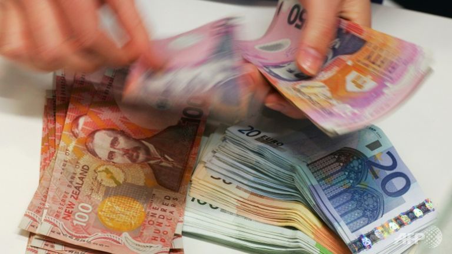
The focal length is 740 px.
Width of the euro 20 note at column 364, row 189 greater than 30 millimetres? Format: JSON
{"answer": true}
Please compute the straight-line distance between the banknote at column 60, row 163 and the currency note bundle at column 112, row 171. Report lengths in mm. Format: JSON
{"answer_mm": 31}
Do you know how wide the fanned banknote at column 196, row 73 is? Report lengths in mm. Format: JSON
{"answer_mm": 68}
How wide does the hand have to open to take the currency note bundle at column 112, row 171? Report lengths in mm. Format: JSON
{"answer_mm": 88}
